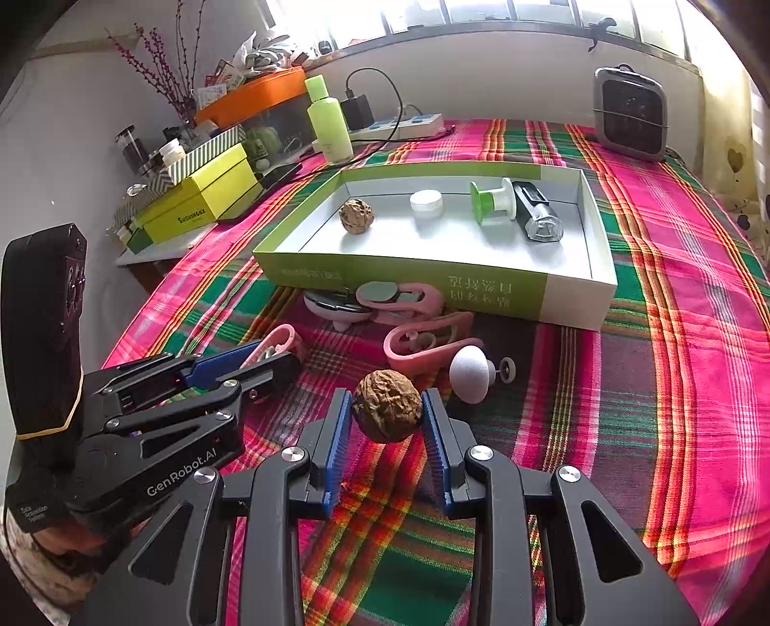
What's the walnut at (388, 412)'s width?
about 2.7 cm

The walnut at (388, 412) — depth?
about 10.6 cm

